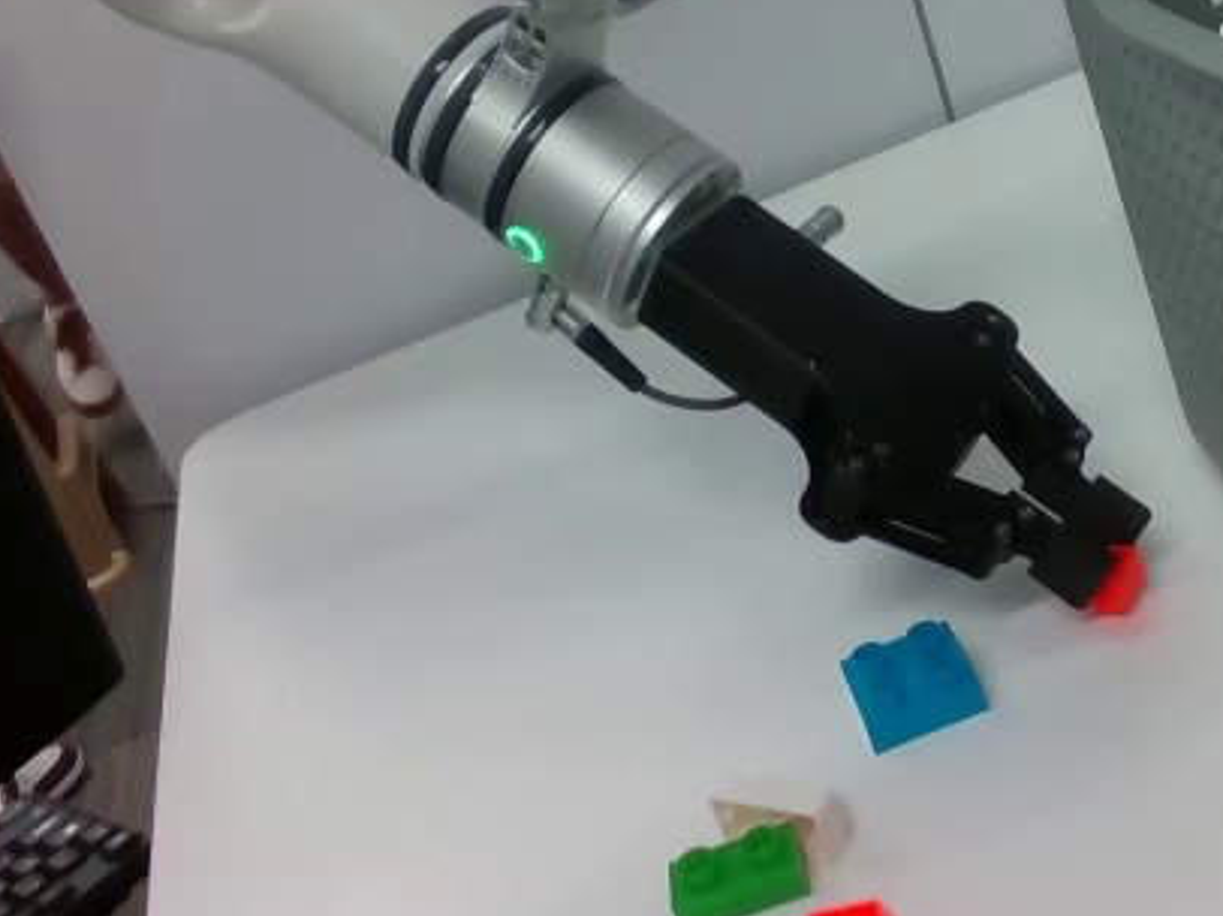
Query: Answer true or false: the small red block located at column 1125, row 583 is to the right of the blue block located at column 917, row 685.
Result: true
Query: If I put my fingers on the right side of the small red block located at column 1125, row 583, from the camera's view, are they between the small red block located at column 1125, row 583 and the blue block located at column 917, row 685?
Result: no
